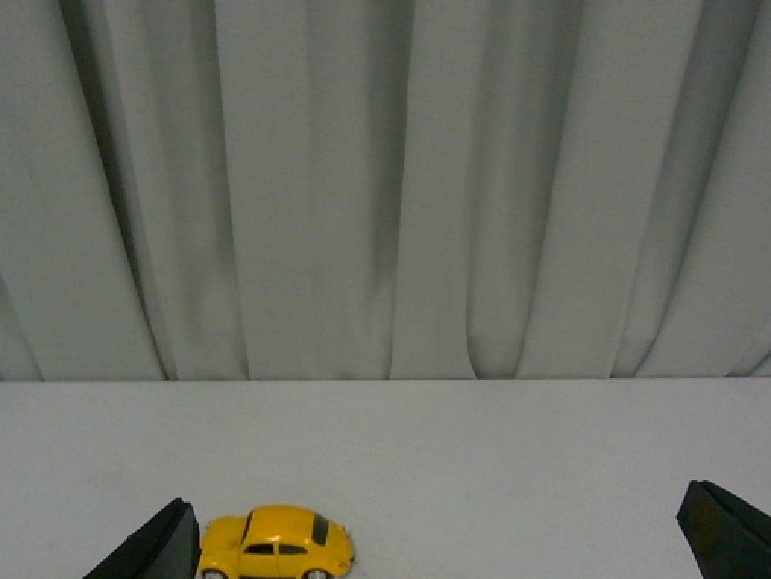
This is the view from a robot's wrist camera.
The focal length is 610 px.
From the wrist camera view, how far is the toy at pixel (281, 541) from the fingertips?
Close to 29 centimeters.
